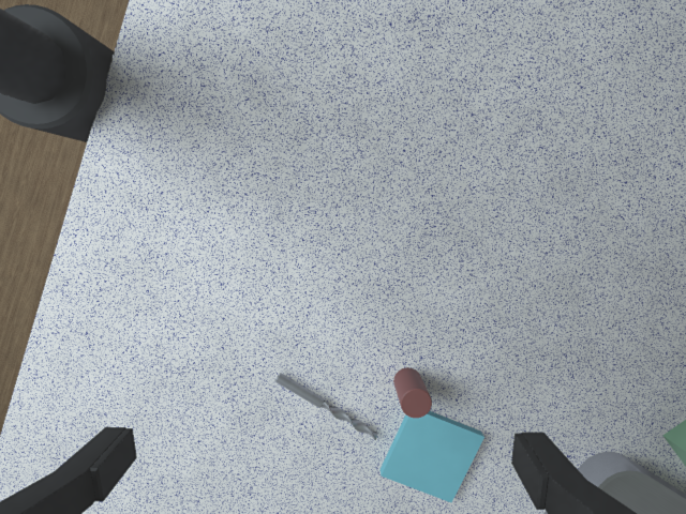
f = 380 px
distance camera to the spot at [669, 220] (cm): 32.5
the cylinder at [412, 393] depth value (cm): 30.0
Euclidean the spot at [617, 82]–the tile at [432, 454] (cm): 35.3
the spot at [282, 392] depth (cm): 34.3
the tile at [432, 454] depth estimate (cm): 34.2
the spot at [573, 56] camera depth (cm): 30.8
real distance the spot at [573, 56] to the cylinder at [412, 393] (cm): 30.1
